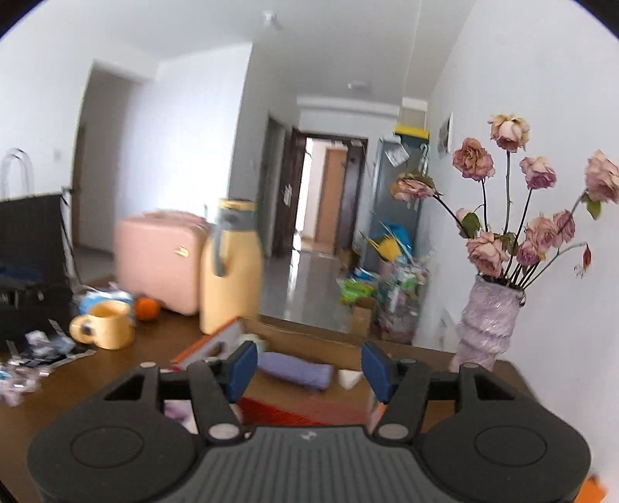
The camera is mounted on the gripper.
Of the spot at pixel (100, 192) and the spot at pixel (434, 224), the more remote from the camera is the spot at pixel (100, 192).
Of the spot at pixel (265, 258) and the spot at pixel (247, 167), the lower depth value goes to the spot at pixel (247, 167).
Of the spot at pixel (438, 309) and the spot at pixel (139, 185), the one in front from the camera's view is the spot at pixel (438, 309).
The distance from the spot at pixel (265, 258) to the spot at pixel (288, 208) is 0.9 m.
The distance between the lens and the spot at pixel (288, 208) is 4.5 m.
